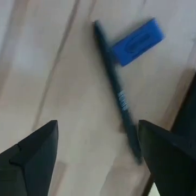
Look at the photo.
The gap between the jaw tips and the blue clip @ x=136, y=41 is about 9.2 centimetres.
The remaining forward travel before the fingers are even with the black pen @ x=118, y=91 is 6.3 centimetres.
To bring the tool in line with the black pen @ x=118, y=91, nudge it right.
